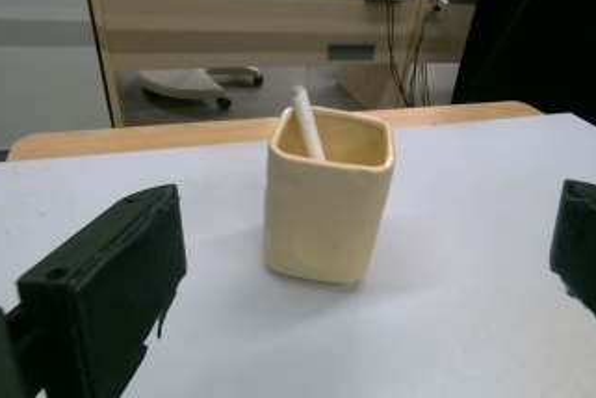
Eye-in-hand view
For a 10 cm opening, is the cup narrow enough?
Yep

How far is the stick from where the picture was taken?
29.2 cm

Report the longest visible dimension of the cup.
12.9 cm

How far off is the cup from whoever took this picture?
25.5 cm

